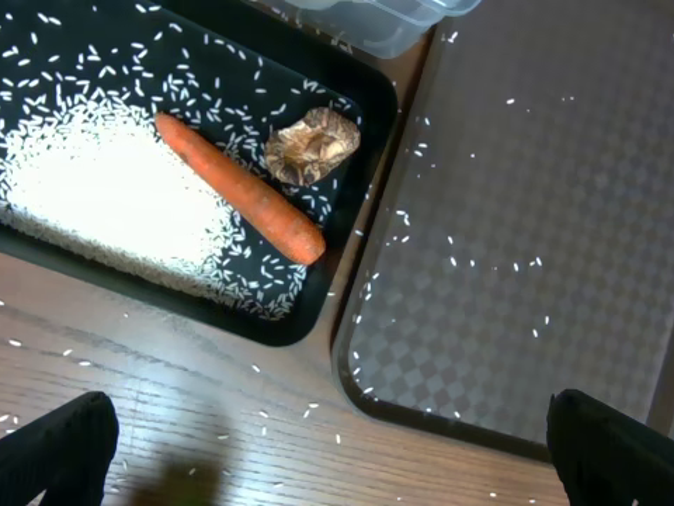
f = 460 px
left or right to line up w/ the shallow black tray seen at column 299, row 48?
left
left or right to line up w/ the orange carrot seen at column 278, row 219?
left
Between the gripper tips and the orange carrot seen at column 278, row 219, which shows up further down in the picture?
the gripper tips
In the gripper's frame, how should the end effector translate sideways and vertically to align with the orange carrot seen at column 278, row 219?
left: 3 cm, down: 4 cm
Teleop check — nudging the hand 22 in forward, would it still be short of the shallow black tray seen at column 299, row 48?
nope
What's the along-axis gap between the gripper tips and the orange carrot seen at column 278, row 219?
20 cm
